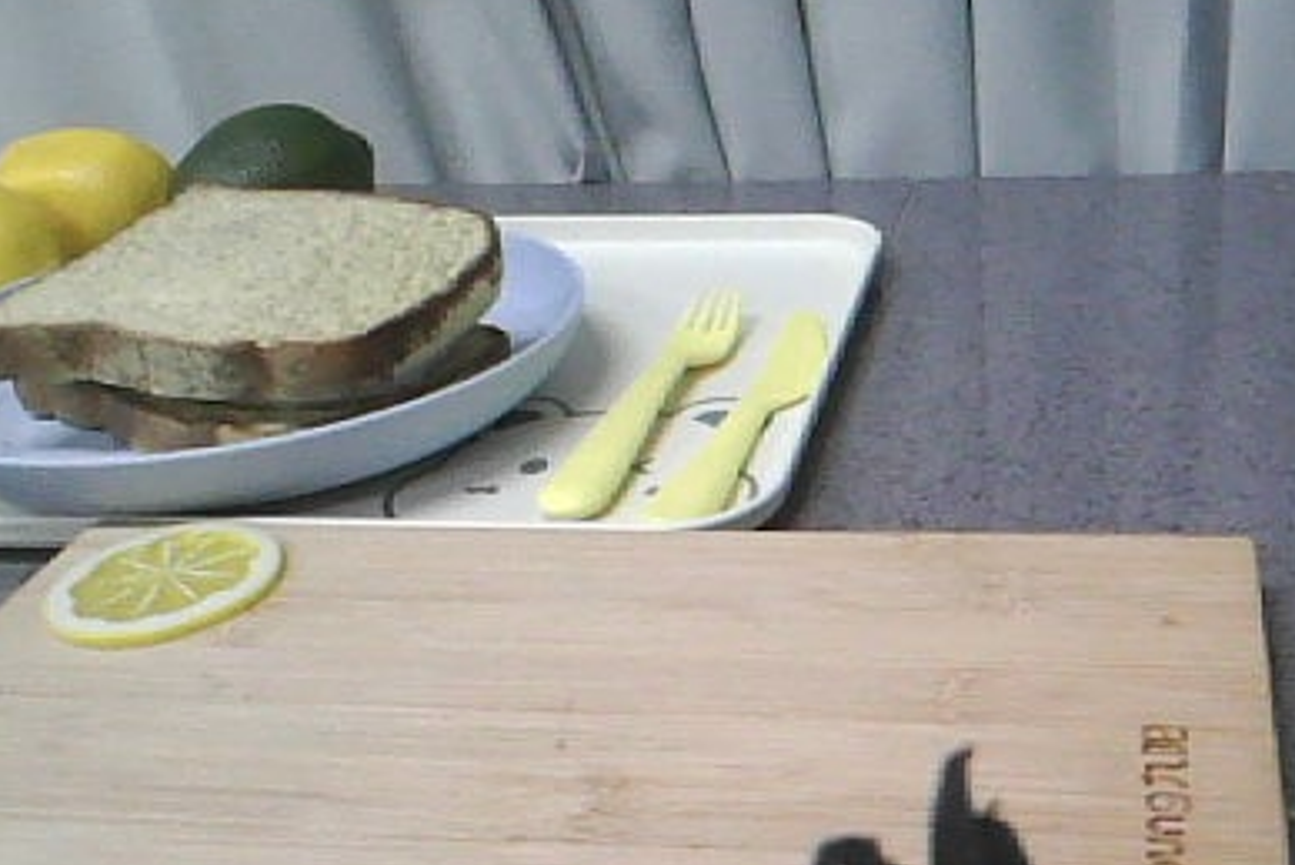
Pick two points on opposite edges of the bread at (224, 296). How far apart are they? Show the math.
True size ≈ 14.7 cm
Opposite edges: (23, 290), (490, 304)
Size in pixels = √((490 − 23)² + (304 − 290)²) = 467 px
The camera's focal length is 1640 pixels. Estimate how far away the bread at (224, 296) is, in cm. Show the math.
Distance = focal length × true size / size in pixels = 1640 × 14.7 / 467 = 51.6 cm
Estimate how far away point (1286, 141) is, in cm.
74.7
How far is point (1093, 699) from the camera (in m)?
0.373
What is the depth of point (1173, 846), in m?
0.328
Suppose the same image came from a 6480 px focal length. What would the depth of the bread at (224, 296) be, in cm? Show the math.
Distance = focal length × true size / size in pixels = 6480 × 14.7 / 467 = 204.0 cm
